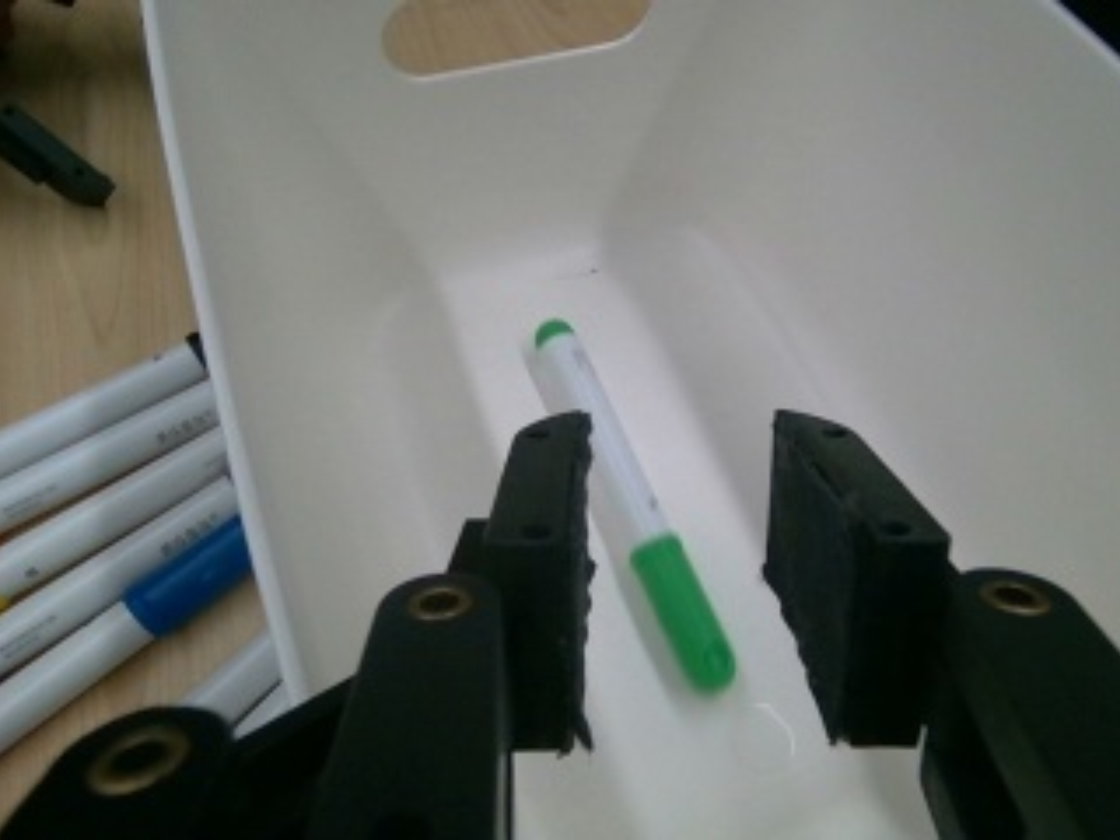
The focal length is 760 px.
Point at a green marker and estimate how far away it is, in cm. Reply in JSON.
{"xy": [635, 526], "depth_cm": 23.9}
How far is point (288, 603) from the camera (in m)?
0.087
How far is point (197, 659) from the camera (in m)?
0.221
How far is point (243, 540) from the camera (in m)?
0.226
